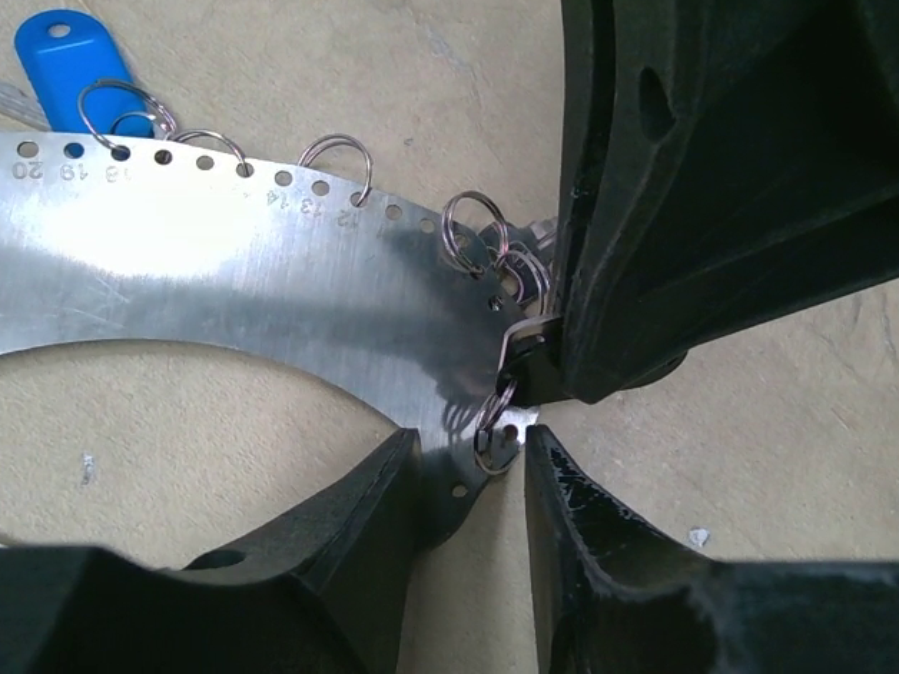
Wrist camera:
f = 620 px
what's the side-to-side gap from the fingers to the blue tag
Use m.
left: 0.105

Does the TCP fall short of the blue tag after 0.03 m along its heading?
yes

